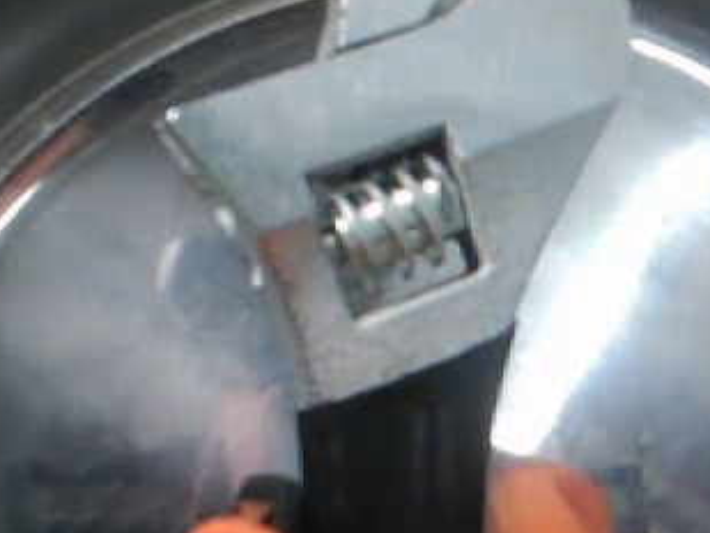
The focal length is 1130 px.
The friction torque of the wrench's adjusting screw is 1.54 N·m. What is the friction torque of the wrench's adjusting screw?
1.54 N·m
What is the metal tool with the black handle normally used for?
It is normally used for gripping and turning nuts and bolts of different sizes.
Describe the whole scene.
An adjustable wrench with a silver head and a black handle is seen close up in front of a shiny, rounded metal surface. Orange gripper tips show at the bottom edge on either side of the handle. The picture is somewhat blurry, with bright reflections on the metal.
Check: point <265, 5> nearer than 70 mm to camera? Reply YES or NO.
NO
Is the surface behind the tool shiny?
Yes, the surface behind the tool is shiny and reflects bright light.
